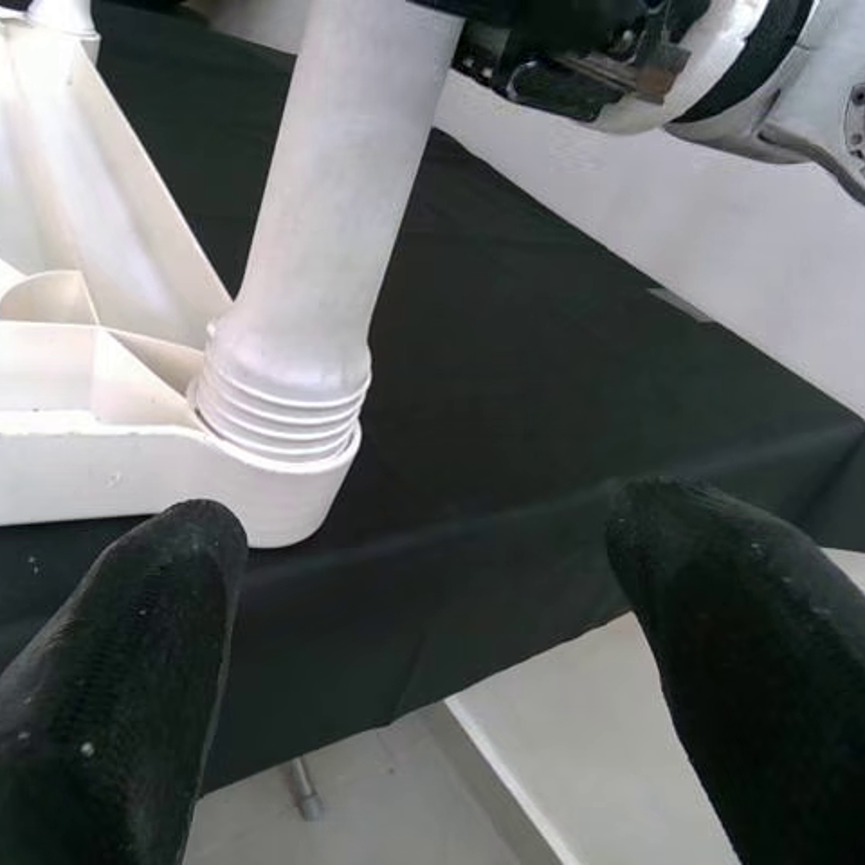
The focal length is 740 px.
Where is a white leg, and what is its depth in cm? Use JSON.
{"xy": [282, 386], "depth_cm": 22.6}
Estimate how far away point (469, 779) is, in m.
0.942
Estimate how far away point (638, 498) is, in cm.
9.7
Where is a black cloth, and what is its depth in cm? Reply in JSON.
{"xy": [811, 710], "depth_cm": 6.4}
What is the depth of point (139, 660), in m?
0.067
